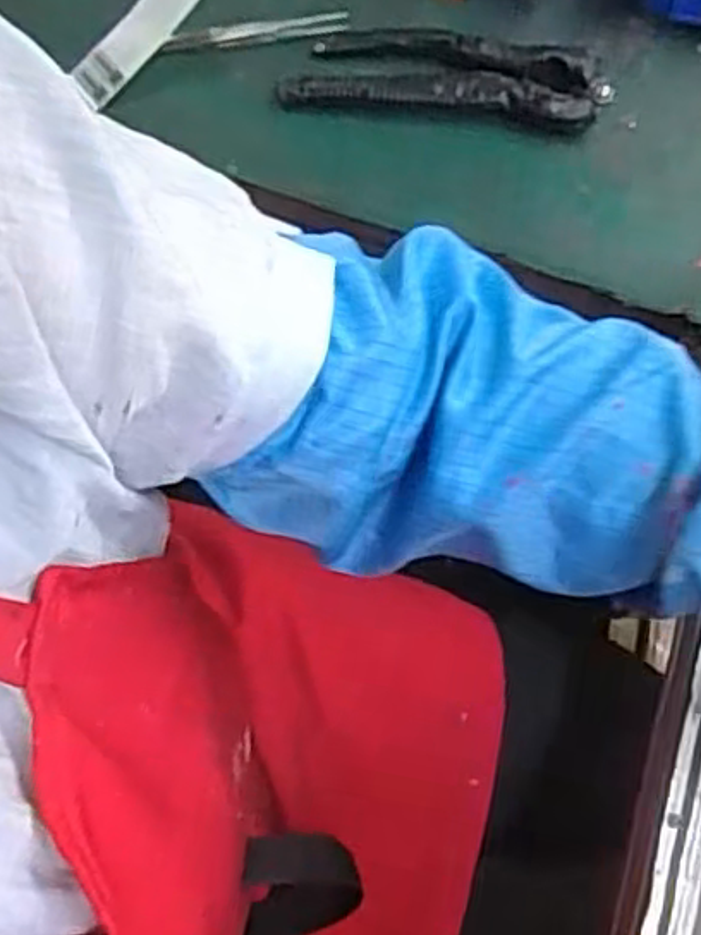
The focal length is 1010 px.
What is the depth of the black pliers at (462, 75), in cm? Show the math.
Edges: (299, 71), (608, 99)
Physical size across the view ≈ 17.1 cm
Apparent size = sqrt((608 - 299)^2 + (99 - 71)^2) = 310 px
Distance from the camera = focal length * physical size / apparent size = 1010 * 17.1 / 310 = 55.7 cm
